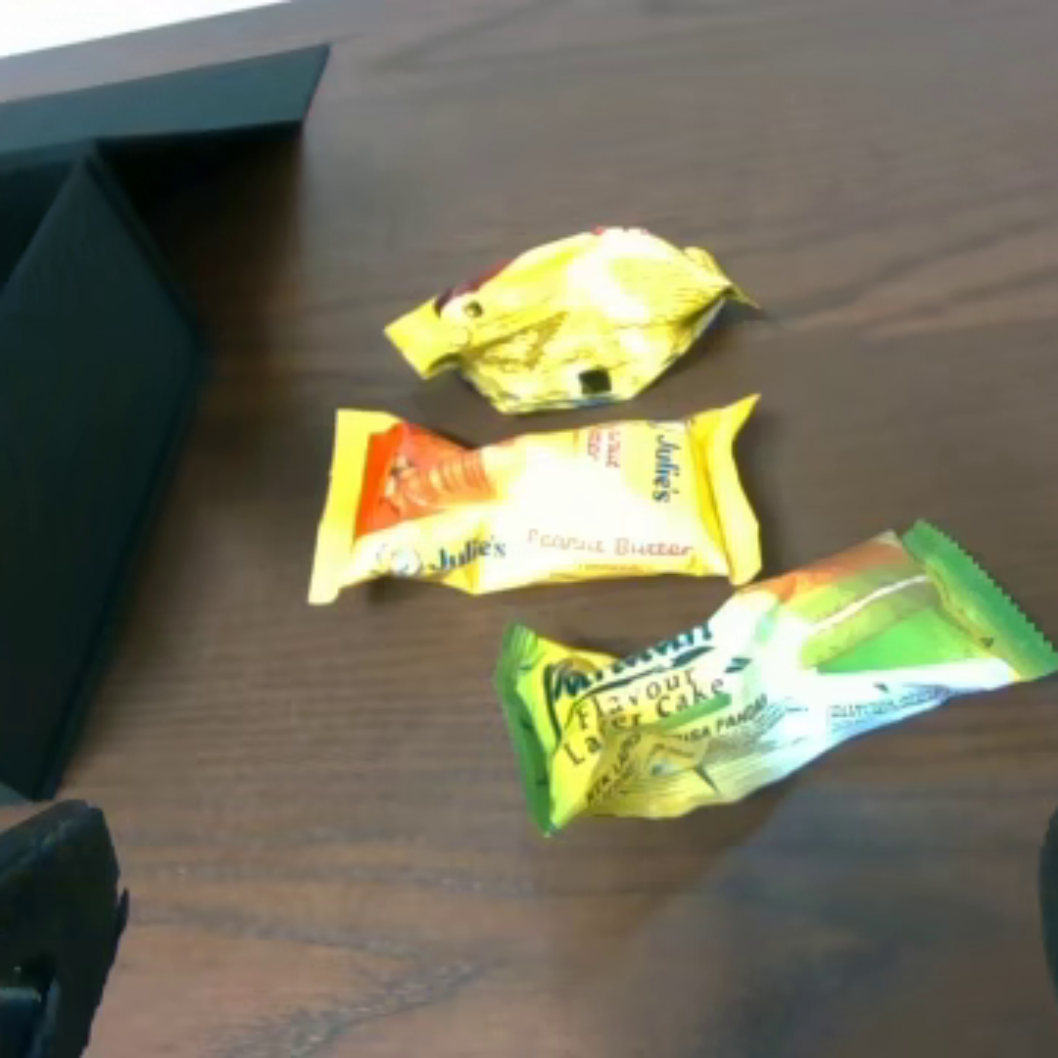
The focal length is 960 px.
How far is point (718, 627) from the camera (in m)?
0.203
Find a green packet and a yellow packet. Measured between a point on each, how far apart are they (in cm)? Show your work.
Green packet: pixel (850, 642), depth ≈ 20.9 cm
Yellow packet: pixel (595, 501), depth ≈ 25.1 cm
Gap in the image plane ≈ 6.3 cm
Depth gap = 25.1 - 20.9 = 4.2 cm
Distance = √(gap in the image plane² + depth gap²) = √(6.3² + 4.2²) = 7.6 cm
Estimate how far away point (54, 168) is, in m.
0.292
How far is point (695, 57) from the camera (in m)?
0.420
